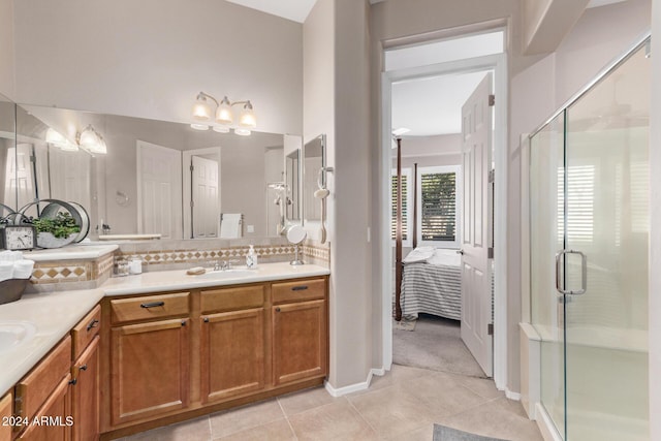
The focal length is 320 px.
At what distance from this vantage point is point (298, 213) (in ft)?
9.32

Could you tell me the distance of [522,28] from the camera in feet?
7.29

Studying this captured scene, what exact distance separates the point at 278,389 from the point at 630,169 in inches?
93.1

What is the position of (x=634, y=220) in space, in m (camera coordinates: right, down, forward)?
(1.30, 0.00, 1.35)

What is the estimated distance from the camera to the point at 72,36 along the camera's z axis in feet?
7.06

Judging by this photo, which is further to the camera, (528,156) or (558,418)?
(528,156)

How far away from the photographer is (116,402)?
1773mm

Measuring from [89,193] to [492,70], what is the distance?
3.07m

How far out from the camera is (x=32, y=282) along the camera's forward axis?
5.54 feet

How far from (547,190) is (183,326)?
238cm

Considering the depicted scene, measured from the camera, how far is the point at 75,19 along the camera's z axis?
2.16m

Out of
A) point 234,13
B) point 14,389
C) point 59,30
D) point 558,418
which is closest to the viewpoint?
point 14,389

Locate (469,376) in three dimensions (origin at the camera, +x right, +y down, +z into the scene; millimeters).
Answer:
(1129, 1268, 2568)

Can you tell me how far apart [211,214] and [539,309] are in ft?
8.13

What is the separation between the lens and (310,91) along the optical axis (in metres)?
2.73

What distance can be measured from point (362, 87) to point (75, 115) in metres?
2.00

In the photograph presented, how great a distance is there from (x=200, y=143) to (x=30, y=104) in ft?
3.36

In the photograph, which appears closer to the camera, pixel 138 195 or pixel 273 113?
pixel 138 195

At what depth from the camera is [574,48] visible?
7.50ft

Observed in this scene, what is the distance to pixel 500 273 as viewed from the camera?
235 centimetres

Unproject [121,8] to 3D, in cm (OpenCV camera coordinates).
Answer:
(-151, -152, 228)

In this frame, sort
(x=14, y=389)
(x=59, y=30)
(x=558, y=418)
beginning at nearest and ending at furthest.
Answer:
(x=14, y=389), (x=558, y=418), (x=59, y=30)
